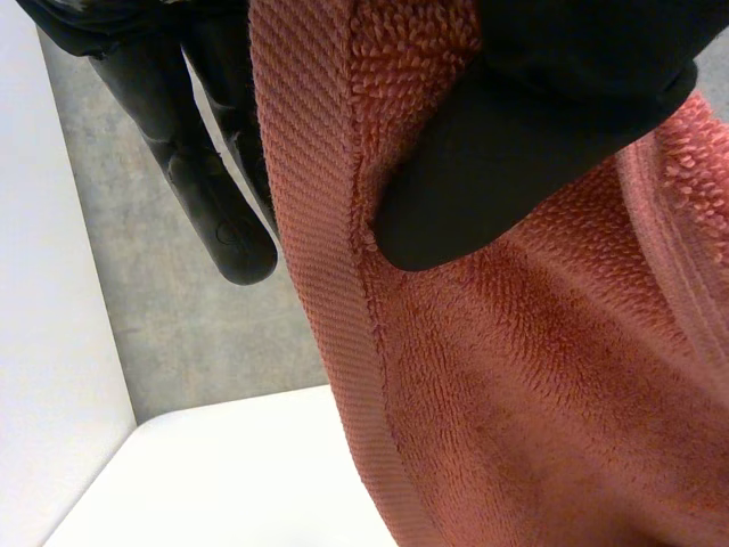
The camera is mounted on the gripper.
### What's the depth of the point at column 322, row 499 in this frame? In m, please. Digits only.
0.437

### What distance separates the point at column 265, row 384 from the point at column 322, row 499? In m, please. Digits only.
0.288

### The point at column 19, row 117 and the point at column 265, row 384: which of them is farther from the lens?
point at column 265, row 384

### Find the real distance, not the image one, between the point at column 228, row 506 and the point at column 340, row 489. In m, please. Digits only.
0.114

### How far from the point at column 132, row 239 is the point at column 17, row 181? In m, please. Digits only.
0.158

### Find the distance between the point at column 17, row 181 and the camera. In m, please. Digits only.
0.505

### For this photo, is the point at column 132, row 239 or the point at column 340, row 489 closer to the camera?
point at column 340, row 489

